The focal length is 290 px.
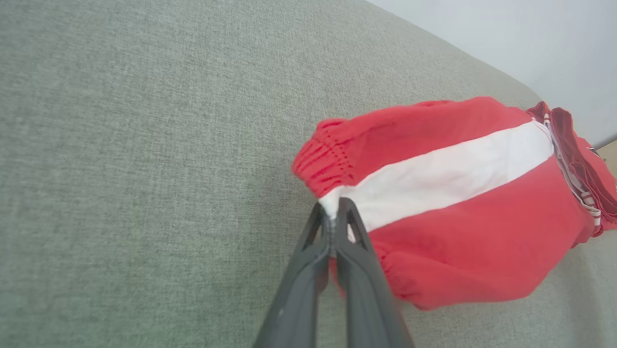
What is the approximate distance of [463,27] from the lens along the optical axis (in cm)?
58.0

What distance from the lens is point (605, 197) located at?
310mm

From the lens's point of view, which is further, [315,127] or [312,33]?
[312,33]

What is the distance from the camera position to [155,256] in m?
0.12

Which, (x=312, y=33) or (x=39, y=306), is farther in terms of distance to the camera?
(x=312, y=33)

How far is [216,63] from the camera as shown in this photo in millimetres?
177

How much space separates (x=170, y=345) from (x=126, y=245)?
0.04 m

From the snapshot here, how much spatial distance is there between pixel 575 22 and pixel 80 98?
2.928 ft

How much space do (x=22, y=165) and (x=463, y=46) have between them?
73.6 centimetres

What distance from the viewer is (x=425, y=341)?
15.2 cm

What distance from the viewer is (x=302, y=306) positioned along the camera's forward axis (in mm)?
61

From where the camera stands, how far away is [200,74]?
167mm

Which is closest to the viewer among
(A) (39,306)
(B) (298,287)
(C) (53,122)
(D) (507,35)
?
(B) (298,287)

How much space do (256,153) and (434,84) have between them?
0.23m

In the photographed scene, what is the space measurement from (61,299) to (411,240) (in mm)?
147

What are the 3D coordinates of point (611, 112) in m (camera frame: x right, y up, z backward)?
(1.034, 0.216, -0.860)

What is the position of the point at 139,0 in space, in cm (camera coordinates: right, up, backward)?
(-10.0, 10.2, -17.7)

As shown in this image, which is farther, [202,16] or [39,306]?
[202,16]

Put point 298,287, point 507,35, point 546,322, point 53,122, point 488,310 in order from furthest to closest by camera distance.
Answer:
point 507,35
point 546,322
point 488,310
point 53,122
point 298,287

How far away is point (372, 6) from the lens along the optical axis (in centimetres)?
36.5

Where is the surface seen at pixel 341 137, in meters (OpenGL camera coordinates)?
(0.015, 0.016, -0.125)

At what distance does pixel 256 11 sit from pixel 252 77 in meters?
0.07

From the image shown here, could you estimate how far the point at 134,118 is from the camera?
13.8cm
